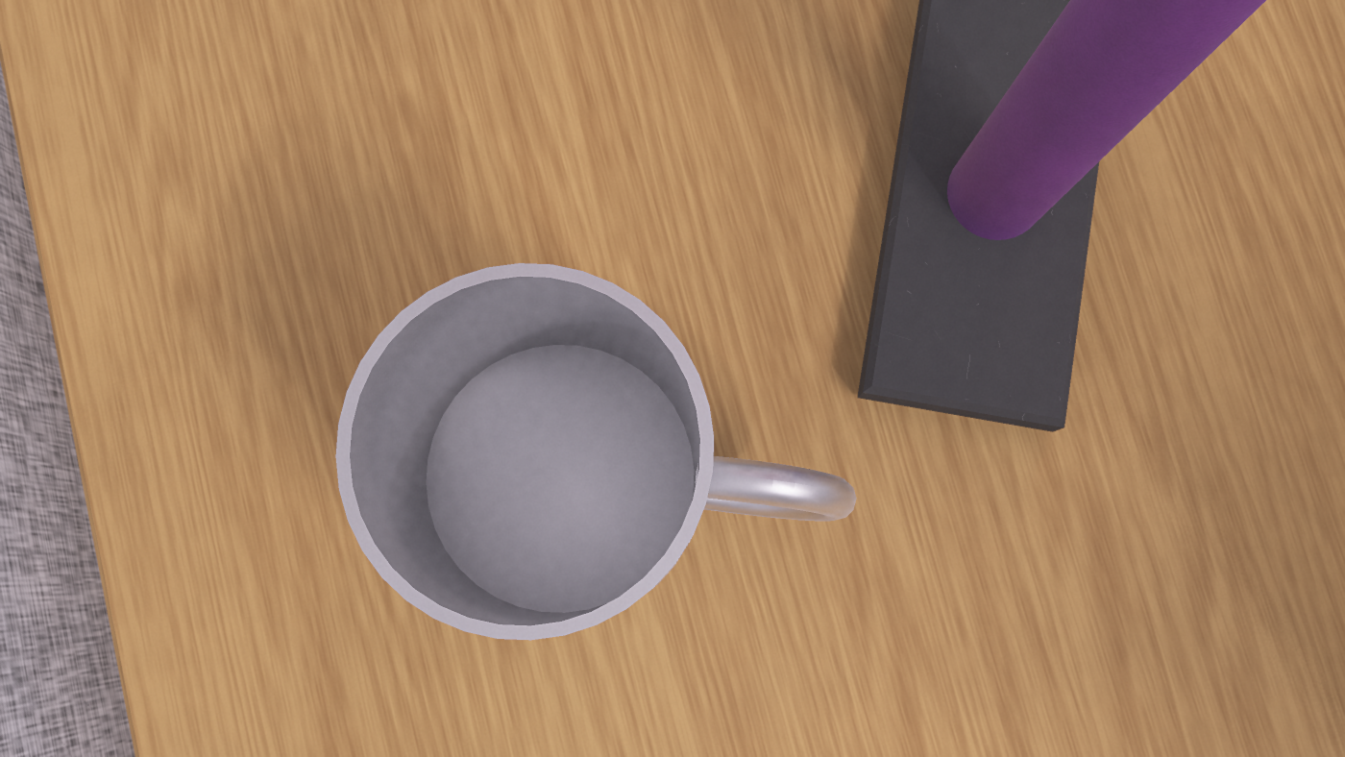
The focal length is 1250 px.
Relative to the camera, the mug at (540,453) sits at a depth of 14.1 inches.
The spot at (429,352) appears at a camera distance of 12.1 inches.
The distance from the camera to the spot at (453,392) is 14.0 inches.
